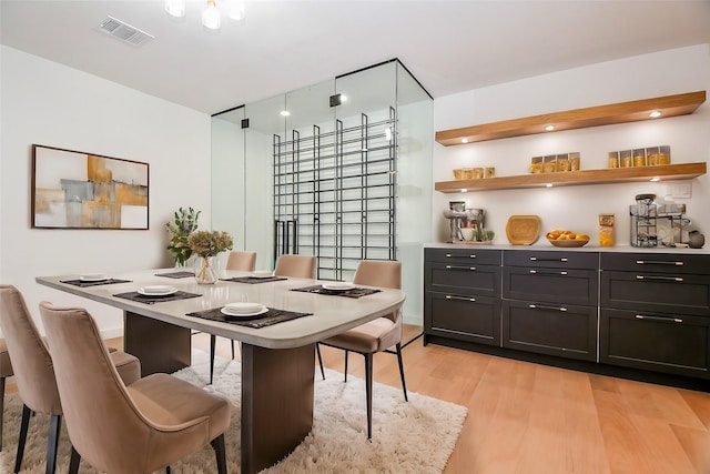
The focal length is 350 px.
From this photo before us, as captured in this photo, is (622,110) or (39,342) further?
(622,110)

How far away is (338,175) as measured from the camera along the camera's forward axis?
439 centimetres

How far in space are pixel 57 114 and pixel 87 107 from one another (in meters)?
0.30

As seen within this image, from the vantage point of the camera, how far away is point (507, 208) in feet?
12.4

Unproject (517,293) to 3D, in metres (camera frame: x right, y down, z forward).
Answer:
(1.48, 0.51, 3.16)

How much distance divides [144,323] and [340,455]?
1.79 meters

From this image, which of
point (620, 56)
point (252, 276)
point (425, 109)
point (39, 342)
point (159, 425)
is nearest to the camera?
point (159, 425)

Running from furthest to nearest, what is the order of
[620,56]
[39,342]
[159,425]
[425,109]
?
[425,109] → [620,56] → [39,342] → [159,425]

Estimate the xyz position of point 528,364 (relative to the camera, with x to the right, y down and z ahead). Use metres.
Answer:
(1.55, 1.14, 3.11)

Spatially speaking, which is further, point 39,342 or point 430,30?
point 430,30

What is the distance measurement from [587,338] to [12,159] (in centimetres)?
530

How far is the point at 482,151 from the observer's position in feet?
12.9

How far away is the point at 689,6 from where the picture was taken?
248 cm

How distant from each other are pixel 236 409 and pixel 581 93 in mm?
4061

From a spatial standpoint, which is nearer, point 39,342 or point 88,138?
point 39,342

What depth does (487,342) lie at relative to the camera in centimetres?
329

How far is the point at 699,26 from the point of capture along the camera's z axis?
2717mm

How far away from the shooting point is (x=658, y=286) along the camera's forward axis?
264 centimetres

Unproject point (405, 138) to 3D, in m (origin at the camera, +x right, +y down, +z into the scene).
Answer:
(0.54, -1.06, 3.74)

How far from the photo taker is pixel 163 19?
275 cm

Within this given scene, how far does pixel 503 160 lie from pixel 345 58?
6.50ft

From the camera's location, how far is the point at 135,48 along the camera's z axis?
317 centimetres

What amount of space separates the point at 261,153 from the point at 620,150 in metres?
4.09
